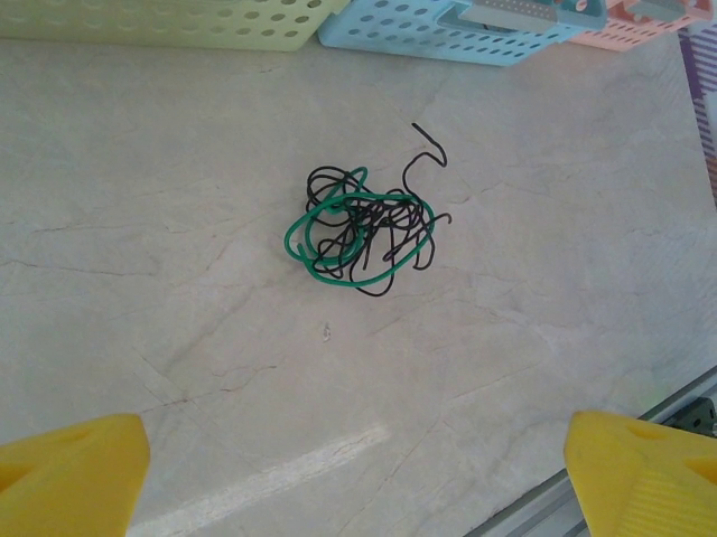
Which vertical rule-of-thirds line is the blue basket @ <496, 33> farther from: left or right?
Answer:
left
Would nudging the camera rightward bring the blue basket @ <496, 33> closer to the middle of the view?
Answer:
yes
